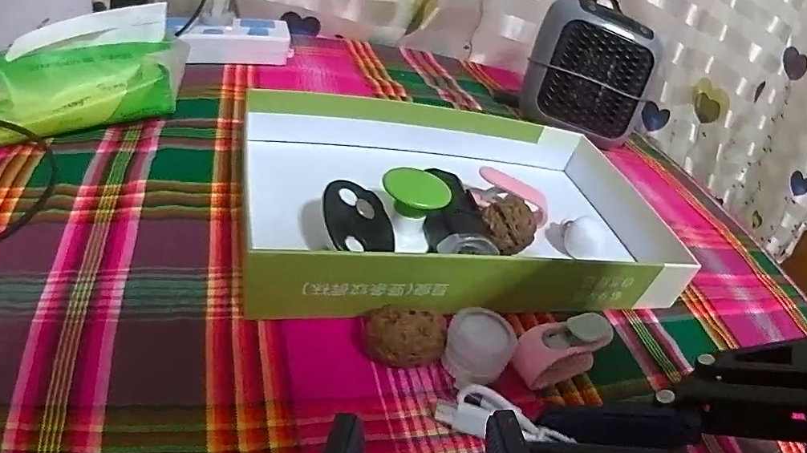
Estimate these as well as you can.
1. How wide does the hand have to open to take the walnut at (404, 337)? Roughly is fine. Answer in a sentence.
The estimated width of the walnut at (404, 337) is 3 cm.
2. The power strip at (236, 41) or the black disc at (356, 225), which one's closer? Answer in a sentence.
Between the black disc at (356, 225) and the power strip at (236, 41), the one closer to the camera is the black disc.
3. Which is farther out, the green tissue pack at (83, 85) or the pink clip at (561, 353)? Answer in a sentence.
In terms of distance to the camera, between the green tissue pack at (83, 85) and the pink clip at (561, 353) the larger belongs to the green tissue pack.
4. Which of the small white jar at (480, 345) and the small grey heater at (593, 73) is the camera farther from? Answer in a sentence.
Seen from the camera, of the small white jar at (480, 345) and the small grey heater at (593, 73) the further one is the small grey heater.
